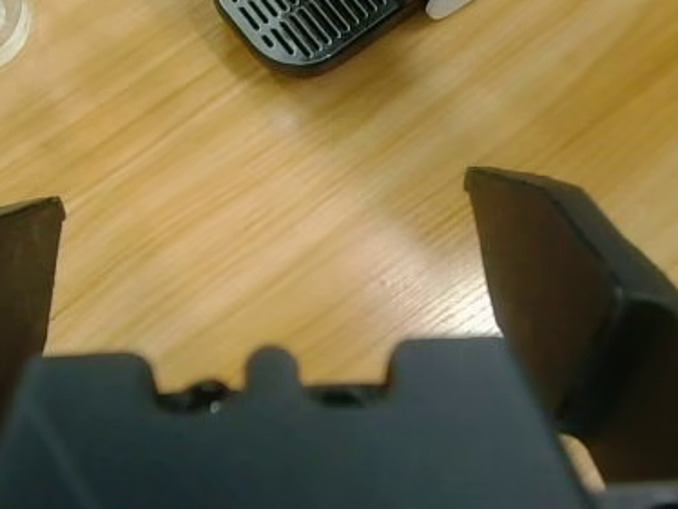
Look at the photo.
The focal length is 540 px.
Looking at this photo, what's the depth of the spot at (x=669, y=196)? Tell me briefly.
The camera is 12.3 inches from the spot at (x=669, y=196).
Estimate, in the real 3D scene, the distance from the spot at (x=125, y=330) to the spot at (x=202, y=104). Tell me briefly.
About 4.9 inches.
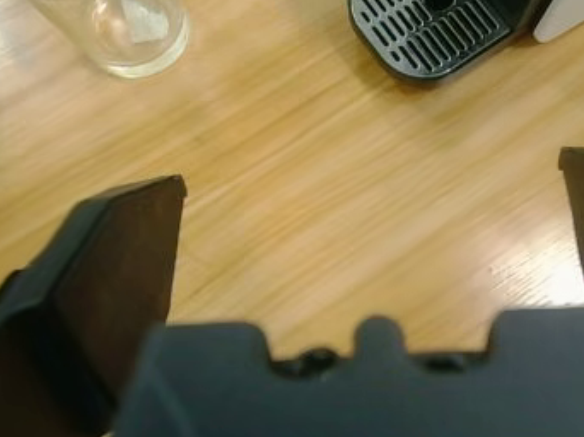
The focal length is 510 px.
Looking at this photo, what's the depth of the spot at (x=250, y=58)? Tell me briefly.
The camera is 12.6 inches from the spot at (x=250, y=58).
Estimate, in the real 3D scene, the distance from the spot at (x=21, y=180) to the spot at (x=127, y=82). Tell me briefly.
About 3.2 inches.
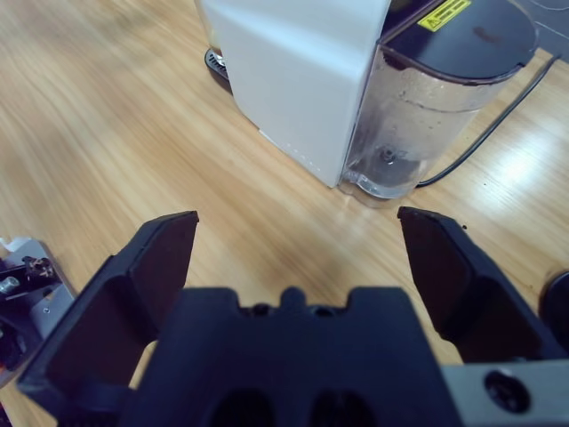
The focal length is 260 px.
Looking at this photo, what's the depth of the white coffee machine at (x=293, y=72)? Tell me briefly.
The camera is 8.3 inches from the white coffee machine at (x=293, y=72).
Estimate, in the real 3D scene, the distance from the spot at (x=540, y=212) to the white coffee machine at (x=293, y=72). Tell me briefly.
About 12.1 inches.
